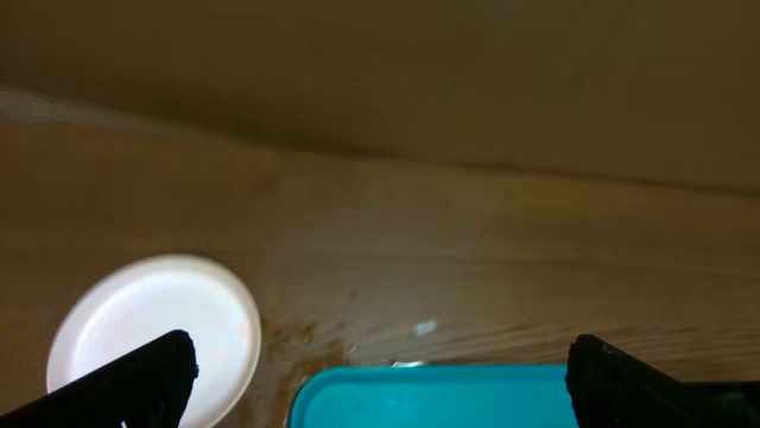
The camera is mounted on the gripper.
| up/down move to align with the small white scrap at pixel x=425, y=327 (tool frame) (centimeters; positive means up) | -26 |
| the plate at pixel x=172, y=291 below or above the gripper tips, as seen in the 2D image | above |
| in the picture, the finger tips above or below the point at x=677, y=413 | above |
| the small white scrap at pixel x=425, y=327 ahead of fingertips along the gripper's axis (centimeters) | 29 |
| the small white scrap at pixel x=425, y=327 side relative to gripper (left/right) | right |
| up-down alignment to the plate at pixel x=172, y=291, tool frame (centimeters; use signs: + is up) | -19 |
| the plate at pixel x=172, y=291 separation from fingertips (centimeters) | 40 |
